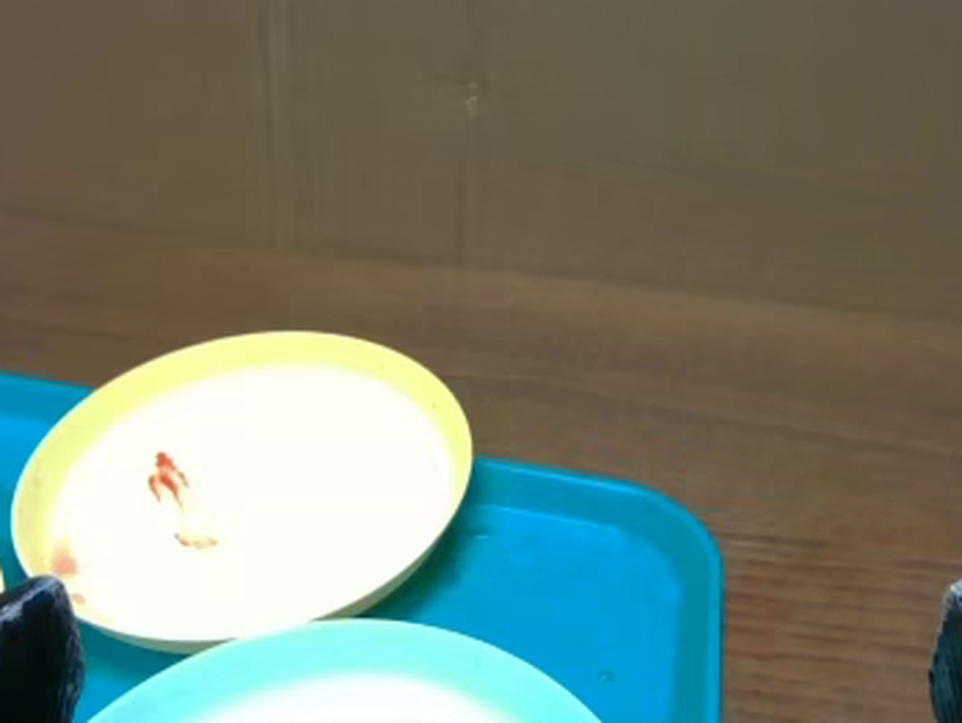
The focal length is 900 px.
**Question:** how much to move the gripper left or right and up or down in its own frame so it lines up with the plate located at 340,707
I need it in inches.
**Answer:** It's 2 in to the left and 7 in down in the gripper's frame.

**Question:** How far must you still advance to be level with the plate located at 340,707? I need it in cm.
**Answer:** The plate located at 340,707 is 14 cm ahead.

